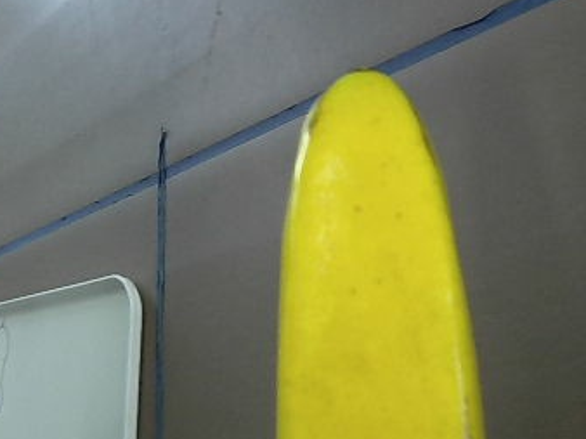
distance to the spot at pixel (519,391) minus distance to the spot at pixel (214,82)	-23.7 centimetres
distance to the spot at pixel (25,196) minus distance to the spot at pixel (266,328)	31.7 centimetres
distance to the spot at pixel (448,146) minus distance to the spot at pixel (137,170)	-23.9 centimetres
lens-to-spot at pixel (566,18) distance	39.8 centimetres
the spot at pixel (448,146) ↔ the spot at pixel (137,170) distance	32.2 centimetres
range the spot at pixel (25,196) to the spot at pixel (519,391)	61.0 centimetres
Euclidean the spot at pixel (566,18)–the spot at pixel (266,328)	26.1 centimetres
